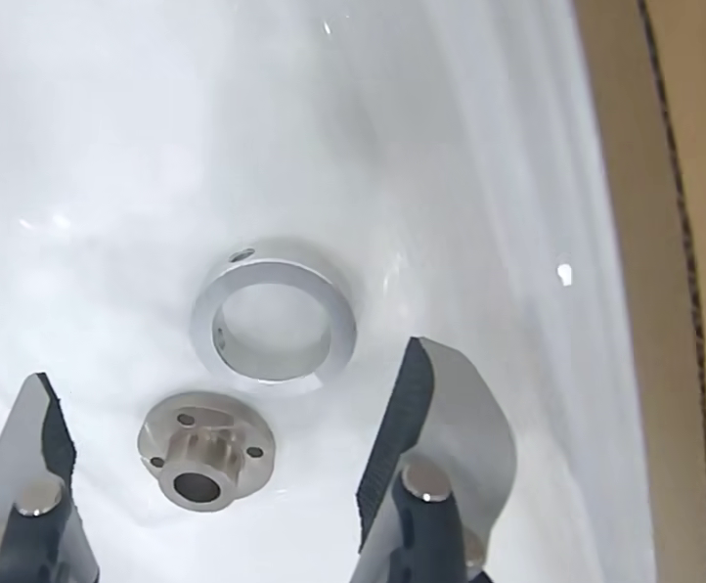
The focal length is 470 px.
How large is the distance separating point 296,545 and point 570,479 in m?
0.13

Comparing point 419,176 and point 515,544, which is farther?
point 515,544

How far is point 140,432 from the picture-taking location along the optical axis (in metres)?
0.18

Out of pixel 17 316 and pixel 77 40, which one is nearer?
pixel 77 40

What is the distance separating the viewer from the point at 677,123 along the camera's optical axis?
5.08 inches

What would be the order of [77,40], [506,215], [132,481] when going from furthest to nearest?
[132,481]
[506,215]
[77,40]

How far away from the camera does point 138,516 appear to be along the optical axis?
216 millimetres

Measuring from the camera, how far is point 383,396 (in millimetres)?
179

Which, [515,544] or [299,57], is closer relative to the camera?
[299,57]

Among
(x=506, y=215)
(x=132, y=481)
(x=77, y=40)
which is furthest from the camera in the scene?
(x=132, y=481)

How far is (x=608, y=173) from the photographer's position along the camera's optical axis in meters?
0.14

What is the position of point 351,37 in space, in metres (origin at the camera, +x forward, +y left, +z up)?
(0.121, 0.001, 0.061)

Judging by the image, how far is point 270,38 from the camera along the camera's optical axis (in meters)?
0.12

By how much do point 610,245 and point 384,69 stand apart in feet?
0.27

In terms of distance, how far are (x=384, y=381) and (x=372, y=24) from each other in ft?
0.37

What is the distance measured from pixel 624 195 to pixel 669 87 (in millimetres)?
27

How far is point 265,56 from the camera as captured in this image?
122 millimetres

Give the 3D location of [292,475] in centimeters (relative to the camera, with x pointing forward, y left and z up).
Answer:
(20.3, 2.7, -8.4)

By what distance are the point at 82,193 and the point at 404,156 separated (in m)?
0.10

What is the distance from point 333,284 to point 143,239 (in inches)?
2.52

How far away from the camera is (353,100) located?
128 millimetres

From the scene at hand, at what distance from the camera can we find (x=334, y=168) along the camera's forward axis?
13.7 centimetres

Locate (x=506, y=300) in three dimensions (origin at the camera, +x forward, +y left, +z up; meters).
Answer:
(0.159, -0.047, -0.004)
